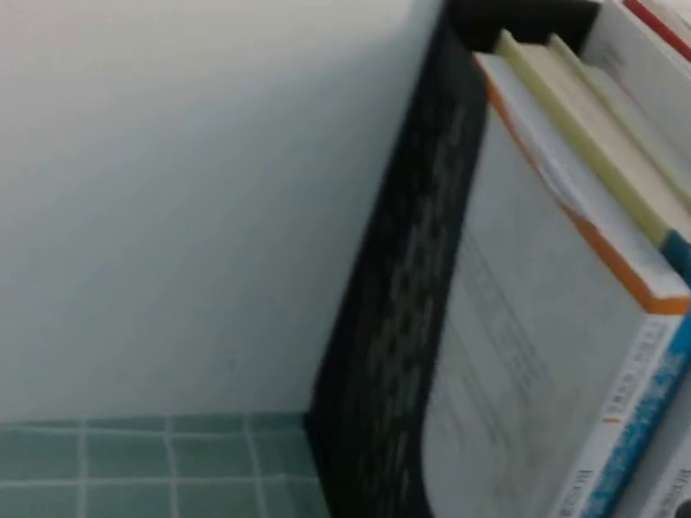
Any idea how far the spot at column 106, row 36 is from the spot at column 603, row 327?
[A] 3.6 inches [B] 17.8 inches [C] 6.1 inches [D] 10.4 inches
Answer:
[D]
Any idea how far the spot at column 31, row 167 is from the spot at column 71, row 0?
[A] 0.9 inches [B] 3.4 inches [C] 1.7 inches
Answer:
[B]
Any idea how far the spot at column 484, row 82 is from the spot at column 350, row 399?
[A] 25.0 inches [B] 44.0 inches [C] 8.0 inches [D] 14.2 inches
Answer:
[C]
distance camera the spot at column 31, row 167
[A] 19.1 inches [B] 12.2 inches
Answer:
[A]
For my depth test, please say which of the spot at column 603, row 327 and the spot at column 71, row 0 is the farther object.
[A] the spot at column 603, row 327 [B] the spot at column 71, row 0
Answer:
[B]
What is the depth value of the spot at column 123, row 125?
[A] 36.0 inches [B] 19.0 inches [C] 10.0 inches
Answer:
[B]
